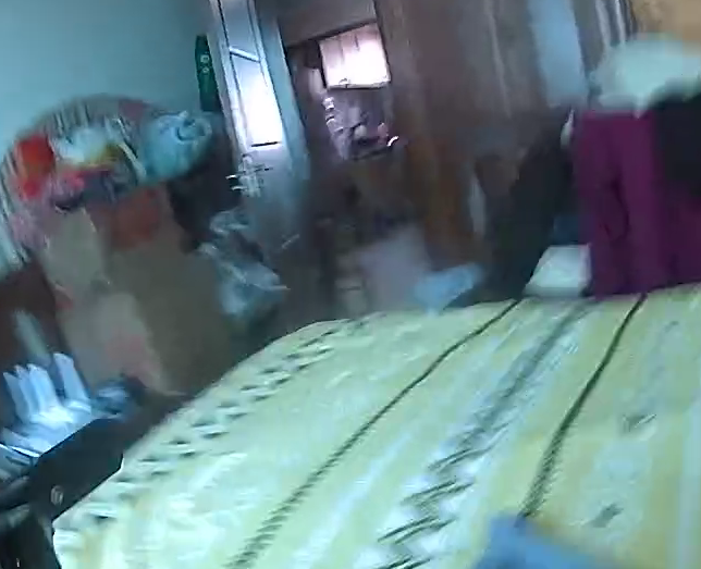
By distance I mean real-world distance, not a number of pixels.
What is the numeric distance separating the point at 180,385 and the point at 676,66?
1.627 m

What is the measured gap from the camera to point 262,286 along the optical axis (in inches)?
96.87

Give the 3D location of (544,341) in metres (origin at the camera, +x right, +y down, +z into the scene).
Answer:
(0.370, 0.104, 1.245)

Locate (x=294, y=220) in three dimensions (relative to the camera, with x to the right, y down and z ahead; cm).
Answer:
(-25.1, -28.8, 296.4)

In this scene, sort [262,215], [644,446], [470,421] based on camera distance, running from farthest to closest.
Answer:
[262,215] > [470,421] > [644,446]

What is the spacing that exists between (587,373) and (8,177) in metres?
1.942

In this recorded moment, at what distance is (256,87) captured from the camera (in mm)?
2782

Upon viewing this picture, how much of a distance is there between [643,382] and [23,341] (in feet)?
5.906

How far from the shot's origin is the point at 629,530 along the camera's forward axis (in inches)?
25.21

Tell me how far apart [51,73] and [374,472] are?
2140 millimetres

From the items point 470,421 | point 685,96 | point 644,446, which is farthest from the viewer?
point 685,96

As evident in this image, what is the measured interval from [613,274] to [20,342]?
1.750 meters

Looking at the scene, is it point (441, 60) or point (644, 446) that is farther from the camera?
point (441, 60)

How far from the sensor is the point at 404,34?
2.251m

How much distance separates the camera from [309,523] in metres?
0.828

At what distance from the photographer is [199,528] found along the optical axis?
89.1 centimetres

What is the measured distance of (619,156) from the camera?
1527 millimetres

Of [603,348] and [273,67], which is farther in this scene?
[273,67]

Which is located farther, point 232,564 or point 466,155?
point 466,155

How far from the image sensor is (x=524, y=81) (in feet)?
6.893

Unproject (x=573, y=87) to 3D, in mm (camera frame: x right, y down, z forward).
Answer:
(676, -666, 2033)

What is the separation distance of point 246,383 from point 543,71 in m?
1.388

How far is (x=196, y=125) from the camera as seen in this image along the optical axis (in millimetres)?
2473
